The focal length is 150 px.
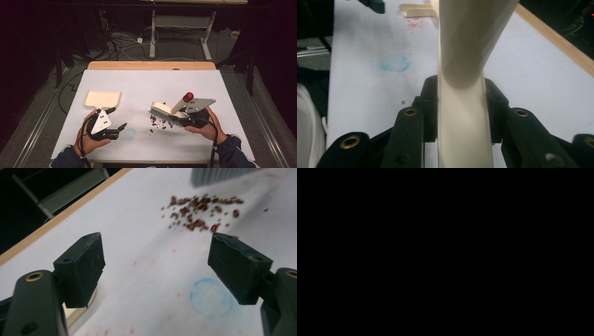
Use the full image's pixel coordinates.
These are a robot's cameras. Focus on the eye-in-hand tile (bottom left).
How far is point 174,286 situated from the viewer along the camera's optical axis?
0.196m

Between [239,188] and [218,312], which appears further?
[239,188]

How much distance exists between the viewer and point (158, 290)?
19.9 cm

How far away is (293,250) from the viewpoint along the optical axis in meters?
0.185

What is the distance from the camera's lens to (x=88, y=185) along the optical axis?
1.689 meters

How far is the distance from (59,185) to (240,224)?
1.710 metres

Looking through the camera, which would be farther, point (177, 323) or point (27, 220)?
point (27, 220)

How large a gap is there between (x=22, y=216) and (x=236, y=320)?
1.818m

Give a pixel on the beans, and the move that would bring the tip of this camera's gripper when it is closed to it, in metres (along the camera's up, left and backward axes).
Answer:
(203, 206), offset (0.078, -0.095, -0.168)

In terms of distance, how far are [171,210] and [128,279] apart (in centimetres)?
16.3

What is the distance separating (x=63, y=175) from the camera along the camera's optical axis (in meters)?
1.469

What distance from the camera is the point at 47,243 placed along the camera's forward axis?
342 mm

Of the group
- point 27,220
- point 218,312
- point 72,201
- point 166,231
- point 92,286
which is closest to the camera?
point 92,286

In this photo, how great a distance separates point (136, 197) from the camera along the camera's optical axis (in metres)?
0.370

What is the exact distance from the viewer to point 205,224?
0.821ft

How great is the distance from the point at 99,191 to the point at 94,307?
0.406 m

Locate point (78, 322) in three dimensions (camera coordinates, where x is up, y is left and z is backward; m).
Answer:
(-0.092, 0.092, -0.198)

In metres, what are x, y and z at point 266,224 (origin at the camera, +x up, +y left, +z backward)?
(0.039, -0.171, -0.219)
